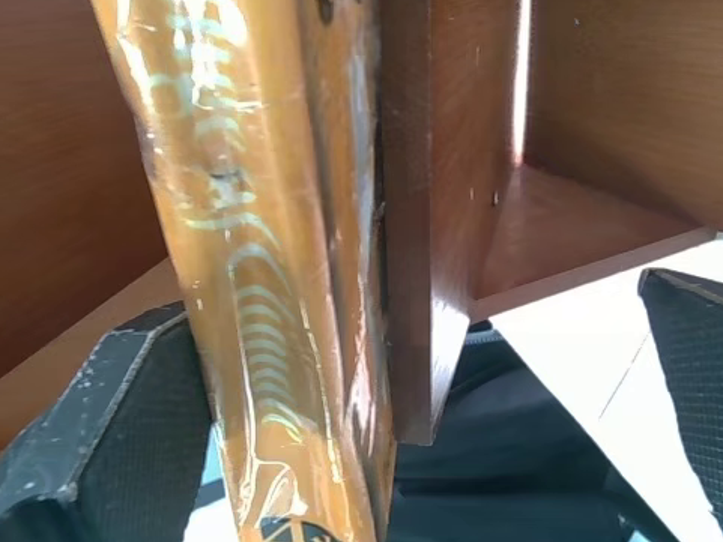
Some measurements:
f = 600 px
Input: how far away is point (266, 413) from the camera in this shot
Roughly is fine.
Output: I'd say 3 inches.
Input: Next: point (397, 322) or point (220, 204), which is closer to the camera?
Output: Point (220, 204) is closest.
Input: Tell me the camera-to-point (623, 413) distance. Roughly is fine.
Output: It's about 13 inches away.
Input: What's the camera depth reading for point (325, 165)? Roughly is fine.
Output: It's roughly 3 inches from the lens.
